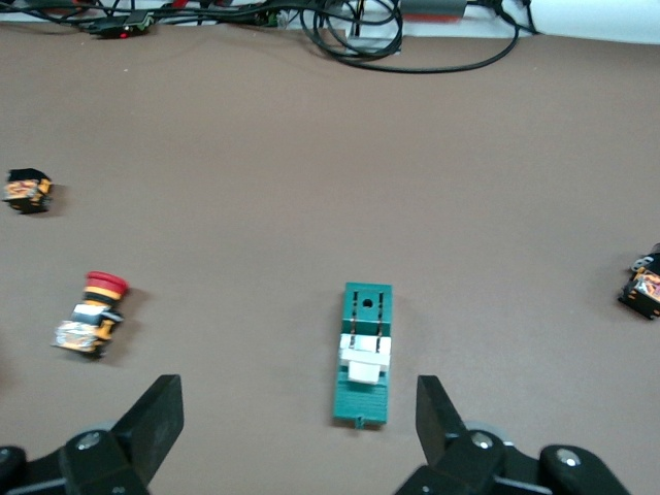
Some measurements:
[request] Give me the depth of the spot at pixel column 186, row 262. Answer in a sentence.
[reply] It's 16.4 in away.
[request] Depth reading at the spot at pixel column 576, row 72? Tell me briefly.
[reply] Roughly 20.4 in.
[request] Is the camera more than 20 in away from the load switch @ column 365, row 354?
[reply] No.
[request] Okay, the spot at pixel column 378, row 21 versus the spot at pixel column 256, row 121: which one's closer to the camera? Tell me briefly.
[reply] the spot at pixel column 256, row 121
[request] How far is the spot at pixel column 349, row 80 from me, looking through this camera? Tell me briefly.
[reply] About 21.0 in from the camera.
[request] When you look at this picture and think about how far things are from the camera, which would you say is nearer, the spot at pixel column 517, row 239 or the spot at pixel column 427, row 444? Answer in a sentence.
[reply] The spot at pixel column 427, row 444 is nearer.
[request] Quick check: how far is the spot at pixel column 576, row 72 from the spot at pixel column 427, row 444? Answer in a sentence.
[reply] I'd say 22.4 in.
